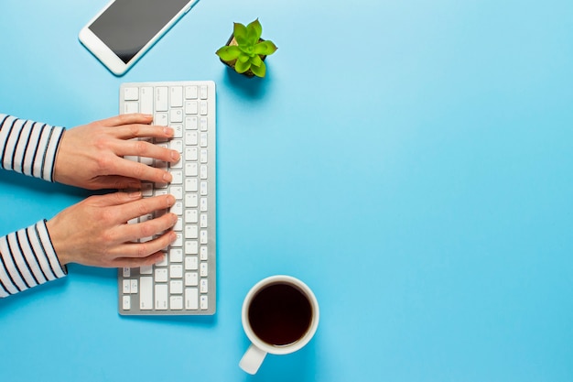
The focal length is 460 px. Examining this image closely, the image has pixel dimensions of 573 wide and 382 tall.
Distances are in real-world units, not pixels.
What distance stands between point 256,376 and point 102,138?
1.48 ft

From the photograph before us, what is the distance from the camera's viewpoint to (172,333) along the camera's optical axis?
2.48ft

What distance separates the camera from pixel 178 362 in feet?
2.48

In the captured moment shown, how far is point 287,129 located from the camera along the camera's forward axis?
2.52 ft

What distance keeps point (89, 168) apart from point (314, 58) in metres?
0.40

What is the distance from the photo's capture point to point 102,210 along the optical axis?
0.71 m

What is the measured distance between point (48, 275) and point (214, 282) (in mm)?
262

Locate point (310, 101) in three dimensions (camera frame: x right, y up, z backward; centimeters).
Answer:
(4, 15, -77)

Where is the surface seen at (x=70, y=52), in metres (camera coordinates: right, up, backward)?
(-0.36, 0.23, -0.77)

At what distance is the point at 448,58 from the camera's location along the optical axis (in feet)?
2.56

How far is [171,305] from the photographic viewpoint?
734 mm

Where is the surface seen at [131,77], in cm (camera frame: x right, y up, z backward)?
(-26, 19, -77)

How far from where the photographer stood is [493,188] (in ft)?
2.57

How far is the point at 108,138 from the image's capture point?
2.32 feet

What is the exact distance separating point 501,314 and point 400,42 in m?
0.49

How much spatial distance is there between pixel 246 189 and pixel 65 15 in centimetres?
42

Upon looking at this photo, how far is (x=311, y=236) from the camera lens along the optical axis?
2.50 feet

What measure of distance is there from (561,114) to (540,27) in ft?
0.51
